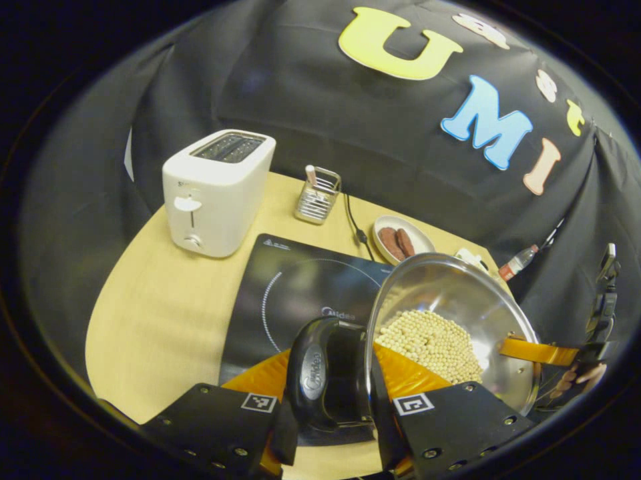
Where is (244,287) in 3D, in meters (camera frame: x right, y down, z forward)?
(-0.108, 0.074, 0.280)

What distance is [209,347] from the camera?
23.4 cm

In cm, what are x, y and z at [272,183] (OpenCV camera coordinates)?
(-14.3, -18.8, 59.9)

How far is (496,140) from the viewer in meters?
0.495

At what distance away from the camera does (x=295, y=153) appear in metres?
0.603

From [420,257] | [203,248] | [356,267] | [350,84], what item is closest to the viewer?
[420,257]

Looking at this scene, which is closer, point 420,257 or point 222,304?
point 420,257

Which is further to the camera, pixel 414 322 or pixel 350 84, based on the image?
pixel 350 84

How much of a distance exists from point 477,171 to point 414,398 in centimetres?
86.7

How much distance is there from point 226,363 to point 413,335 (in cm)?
21.6

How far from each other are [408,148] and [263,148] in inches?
18.41

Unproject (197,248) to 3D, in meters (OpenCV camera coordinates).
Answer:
(-0.204, 0.014, 0.311)

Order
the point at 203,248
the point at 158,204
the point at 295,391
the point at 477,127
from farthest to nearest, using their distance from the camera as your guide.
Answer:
the point at 158,204 → the point at 477,127 → the point at 203,248 → the point at 295,391

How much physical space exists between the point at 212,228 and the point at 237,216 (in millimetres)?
44

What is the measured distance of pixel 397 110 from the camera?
487 mm

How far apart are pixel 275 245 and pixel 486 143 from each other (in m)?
0.797

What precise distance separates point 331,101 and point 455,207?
25.81 inches

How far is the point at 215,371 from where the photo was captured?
0.210 metres

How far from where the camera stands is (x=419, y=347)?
18.5 centimetres

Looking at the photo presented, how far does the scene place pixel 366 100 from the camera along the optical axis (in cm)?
47.1

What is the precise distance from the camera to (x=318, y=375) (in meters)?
0.077

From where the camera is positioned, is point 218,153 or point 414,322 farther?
point 218,153

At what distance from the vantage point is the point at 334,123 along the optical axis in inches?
20.87
